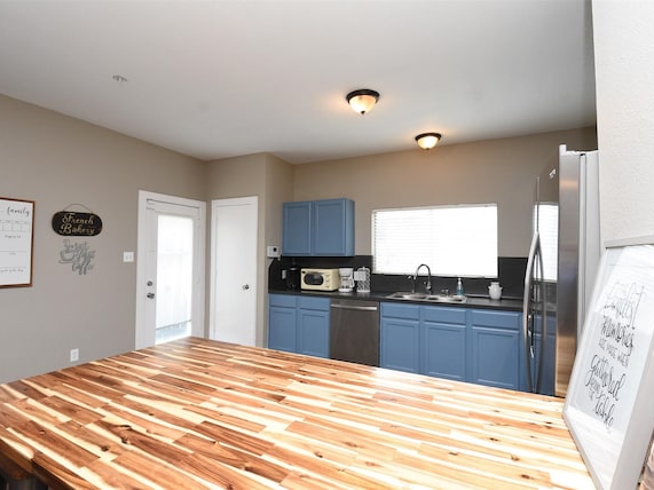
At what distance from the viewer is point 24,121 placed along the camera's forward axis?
280cm

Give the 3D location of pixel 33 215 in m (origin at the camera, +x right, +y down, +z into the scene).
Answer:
(-2.54, -0.25, 2.85)

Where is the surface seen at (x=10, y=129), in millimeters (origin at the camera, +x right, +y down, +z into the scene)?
(-2614, -951, 2715)

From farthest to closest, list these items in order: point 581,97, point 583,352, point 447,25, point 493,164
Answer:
point 493,164, point 581,97, point 447,25, point 583,352

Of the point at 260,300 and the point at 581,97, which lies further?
the point at 260,300

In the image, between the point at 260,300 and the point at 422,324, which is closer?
the point at 422,324

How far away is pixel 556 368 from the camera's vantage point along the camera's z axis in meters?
1.71

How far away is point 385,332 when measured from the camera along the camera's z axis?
352 centimetres

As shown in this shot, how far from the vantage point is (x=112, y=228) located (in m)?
3.46

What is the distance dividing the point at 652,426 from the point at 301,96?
2771 millimetres

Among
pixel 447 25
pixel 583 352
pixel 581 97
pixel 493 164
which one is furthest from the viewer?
pixel 493 164

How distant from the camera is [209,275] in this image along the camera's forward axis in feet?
14.9

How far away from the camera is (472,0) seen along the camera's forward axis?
173cm

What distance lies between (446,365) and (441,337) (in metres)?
0.27

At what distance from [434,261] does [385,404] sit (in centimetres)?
320

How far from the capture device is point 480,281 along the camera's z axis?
3.76 metres

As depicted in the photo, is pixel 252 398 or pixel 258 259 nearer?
pixel 252 398

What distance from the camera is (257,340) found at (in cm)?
412

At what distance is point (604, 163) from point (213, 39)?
6.82 ft

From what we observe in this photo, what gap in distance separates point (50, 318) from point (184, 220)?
1.78 metres

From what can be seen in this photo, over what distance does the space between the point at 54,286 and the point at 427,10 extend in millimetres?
3635

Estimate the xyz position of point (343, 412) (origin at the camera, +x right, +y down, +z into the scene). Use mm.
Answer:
(46, 482, 966)

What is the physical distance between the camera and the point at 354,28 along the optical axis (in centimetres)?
193
